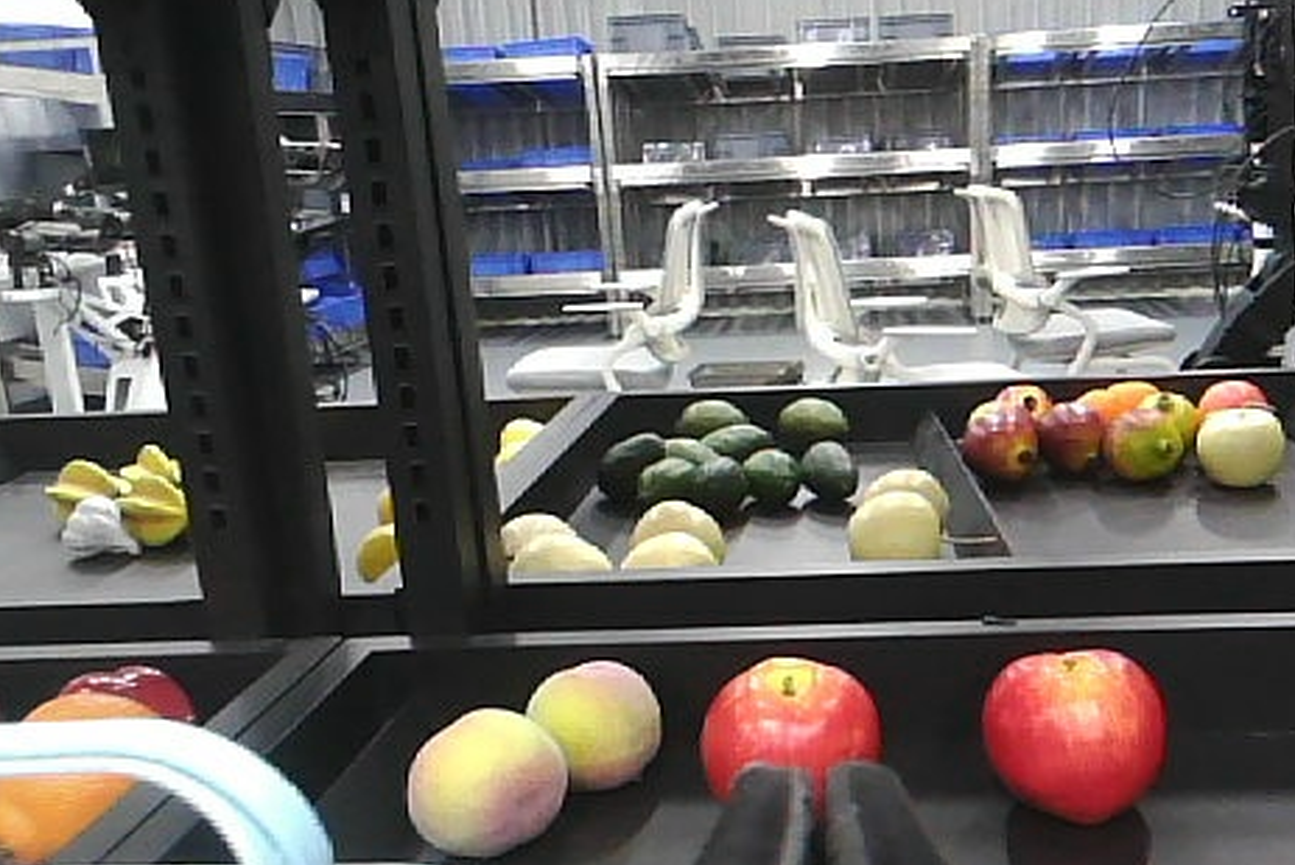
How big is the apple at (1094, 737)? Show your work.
True size ≈ 9.5 cm
Endpoints: (985, 737), (1164, 737)
Size in pixels = 1164 − 985 = 179 px
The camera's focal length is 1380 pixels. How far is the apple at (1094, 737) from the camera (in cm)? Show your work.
Depth = focal length × true size ÷ size in pixels = 1380 × 9.5 ÷ 179 = 73.2 cm
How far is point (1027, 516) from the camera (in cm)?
132.6
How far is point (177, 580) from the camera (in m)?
1.26
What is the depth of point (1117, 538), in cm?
124.6
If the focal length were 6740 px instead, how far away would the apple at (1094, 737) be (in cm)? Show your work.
Depth = focal length × true size ÷ size in pixels = 6740 × 9.5 ÷ 179 = 357.7 cm
